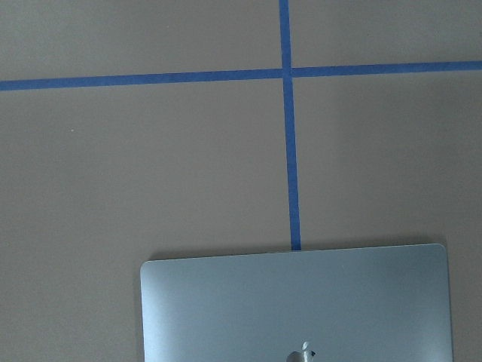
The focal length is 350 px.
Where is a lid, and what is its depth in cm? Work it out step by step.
Location: (301, 302)
Endpoints: (142, 317), (450, 302)
Size in the image = √((450 − 142)² + (317 − 302)²) = 308 px
Actual size ≈ 30.4 cm
Distance = focal length × actual size ÷ size in the image = 350 × 30.4 ÷ 308 = 34.5 cm
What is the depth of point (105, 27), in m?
0.36
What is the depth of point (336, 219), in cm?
35.7
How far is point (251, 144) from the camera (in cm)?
35.8
